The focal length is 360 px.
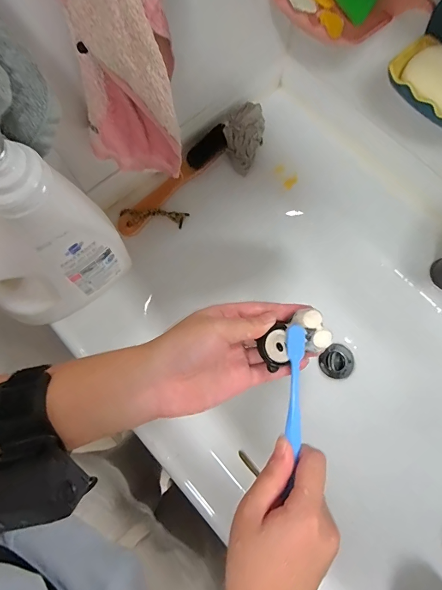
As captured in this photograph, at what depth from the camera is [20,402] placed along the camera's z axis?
22.2 centimetres

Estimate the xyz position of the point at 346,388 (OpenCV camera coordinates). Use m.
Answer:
(0.217, 0.160, 0.612)

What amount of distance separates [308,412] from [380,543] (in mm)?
201

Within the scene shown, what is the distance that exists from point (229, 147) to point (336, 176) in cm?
16.4

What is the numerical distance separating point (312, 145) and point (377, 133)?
8.7 centimetres

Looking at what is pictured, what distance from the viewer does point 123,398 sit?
0.23 metres

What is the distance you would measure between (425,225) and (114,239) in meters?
0.43

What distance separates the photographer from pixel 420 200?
1.642 ft

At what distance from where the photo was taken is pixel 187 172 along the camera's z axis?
0.54 meters

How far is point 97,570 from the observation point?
0.31 meters

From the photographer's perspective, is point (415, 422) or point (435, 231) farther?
point (415, 422)

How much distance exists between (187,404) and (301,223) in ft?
1.27

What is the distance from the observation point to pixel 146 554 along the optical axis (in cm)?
39.1

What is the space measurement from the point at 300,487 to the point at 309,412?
400mm

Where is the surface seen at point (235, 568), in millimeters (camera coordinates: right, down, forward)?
(9, 177, 230)

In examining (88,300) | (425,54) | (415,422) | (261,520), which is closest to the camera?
(261,520)

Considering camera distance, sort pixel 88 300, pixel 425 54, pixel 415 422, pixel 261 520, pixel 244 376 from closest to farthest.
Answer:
pixel 261 520 < pixel 244 376 < pixel 425 54 < pixel 88 300 < pixel 415 422

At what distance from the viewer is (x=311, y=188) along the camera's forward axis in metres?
0.54

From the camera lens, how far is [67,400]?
0.23 m

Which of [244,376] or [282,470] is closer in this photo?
[282,470]

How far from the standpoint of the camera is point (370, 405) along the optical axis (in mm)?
598

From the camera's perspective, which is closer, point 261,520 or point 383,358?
point 261,520

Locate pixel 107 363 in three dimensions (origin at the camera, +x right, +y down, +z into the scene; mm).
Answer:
(-76, 45, 237)
